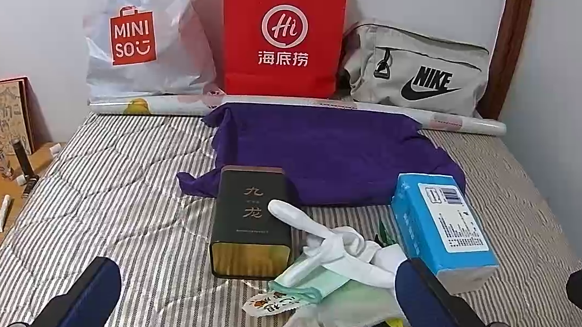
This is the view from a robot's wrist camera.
- The white Miniso bag @ (146, 18) or the dark box @ (251, 218): which is more compact in the real world?
= dark box
- Getting the dark box @ (251, 218) to the blue tissue pack @ (443, 223) means moving it which way on screen, right or left?
= right
- In the wrist camera image, which vertical direction is the purple cloth @ (335, 153) from the pale green soft pack @ (351, 304)? Reply with down or up.
= up
- Which way, left or right, should the grey Nike bag @ (416, 72) be dragged across the image to reach the red paper bag @ (284, 28)?
= left
- For a robot that picked up the pale green soft pack @ (351, 304), which way would it carry it to reach the dark box @ (251, 218), left or right in the frame?
= left
- If the gripper picked up the white Miniso bag @ (146, 18), would it bring it closer to the camera or farther from the camera to place it at the dark box @ (251, 218)?
= closer
- Which horizontal direction in the frame leads the white Miniso bag @ (146, 18) to the grey Nike bag @ (416, 72)?
= right
- With the dark box @ (251, 218) as reference, answer right or left: where is the paper roll in the image?
= right
